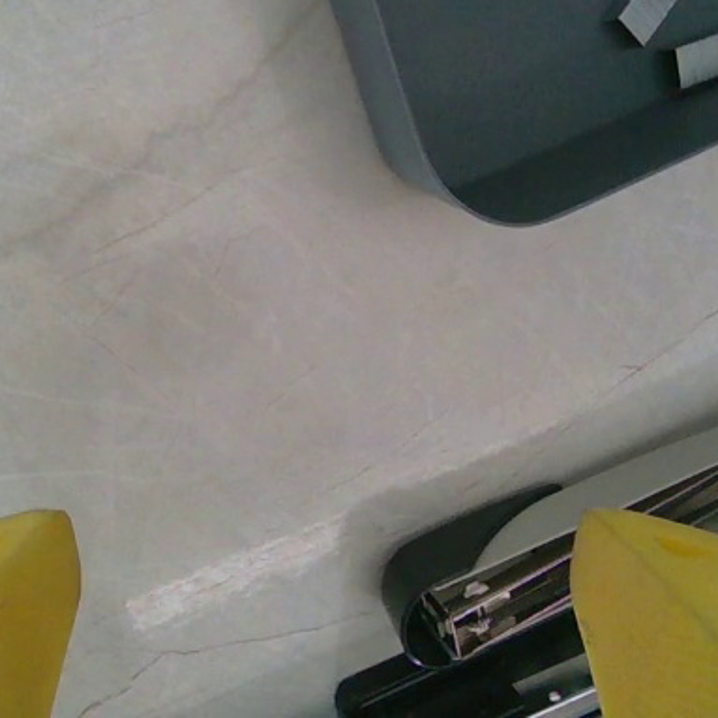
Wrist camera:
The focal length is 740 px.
- If the fingertips moved straight toward the stapler at <477, 595> and could travel 0.06 m, would they fall short of it?
1. No
2. Yes
- 2
- If someone slid the stapler at <477, 595> over to the dark grey tray at <514, 104>, would it travel up or down in the frame?
1. down
2. up
- 2
- To avoid the dark grey tray at <514, 104>, does the gripper go right or left?
1. left
2. right
- 1
